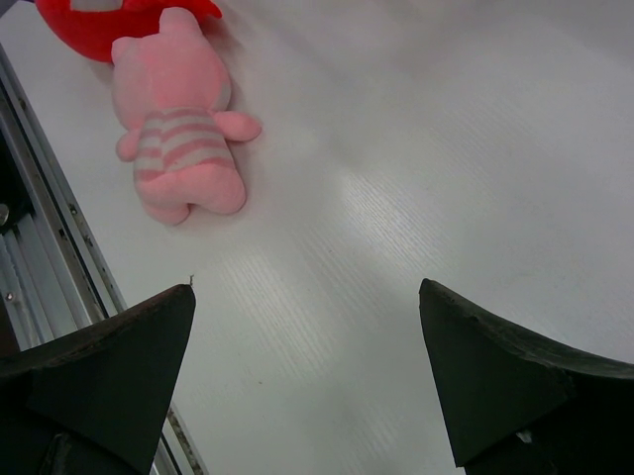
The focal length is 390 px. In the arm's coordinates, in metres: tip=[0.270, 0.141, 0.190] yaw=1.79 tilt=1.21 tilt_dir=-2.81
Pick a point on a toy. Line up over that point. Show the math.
Toy: at (86, 25)
Spot straight below the gripper: (377, 331)
Offset right in the picture ≈ -0.266 m
Offset up in the picture ≈ 0.309 m
Picture right, in the arm's axes = (cos(yaw), sin(yaw)) = (cos(1.79), sin(1.79)) = (-0.217, 0.976)
Picture up, in the arm's axes = (-sin(yaw), cos(yaw)) = (-0.976, -0.217)
Move = offset right × picture right + offset up × picture up = -0.266 × (-0.217, 0.976) + 0.309 × (-0.976, -0.217) = (-0.244, -0.327) m
Target = tip + move = (0.270, 0.141) + (-0.244, -0.327) = (0.026, -0.186) m
Distance to move = √((-0.244)² + (-0.327)²) = 0.408 m
Lined up already (within 0.02 m)? 0.408 ≥ 0.02, so no
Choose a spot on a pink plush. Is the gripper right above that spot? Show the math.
Pink plush: at (170, 83)
Spot straight below the gripper: (377, 331)
Offset right in the picture ≈ -0.155 m
Offset up in the picture ≈ 0.210 m
Picture right, in the arm's axes = (cos(yaw), sin(yaw)) = (cos(1.79), sin(1.79)) = (-0.217, 0.976)
Picture up, in the arm's axes = (-sin(yaw), cos(yaw)) = (-0.976, -0.217)
Move = offset right × picture right + offset up × picture up = -0.155 × (-0.217, 0.976) + 0.210 × (-0.976, -0.217) = (-0.171, -0.197) m
Target = tip + move = (0.270, 0.141) + (-0.171, -0.197) = (0.099, -0.056) m
Distance to move = √((-0.171)² + (-0.197)²) = 0.261 m
Lined up (within 0.02 m)? 0.261 ≥ 0.02, so no
